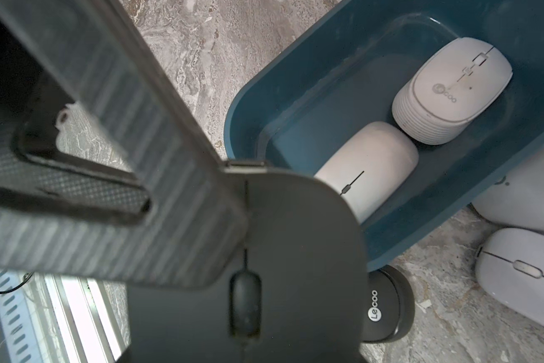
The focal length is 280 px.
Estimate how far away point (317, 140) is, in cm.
27.4
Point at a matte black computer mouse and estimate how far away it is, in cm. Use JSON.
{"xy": [247, 356], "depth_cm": 6.6}
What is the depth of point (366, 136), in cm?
24.1
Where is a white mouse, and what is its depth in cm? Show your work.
Location: (372, 164)
Edges: (347, 142), (394, 190)
Size in pixels = sqrt((394 - 347)**2 + (190 - 142)**2) = 67 px
Physical size ~ 5.3 cm
Depth = focal length * physical size / size in pixels = 280 * 5.3 / 67 = 22.1 cm
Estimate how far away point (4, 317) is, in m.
0.329
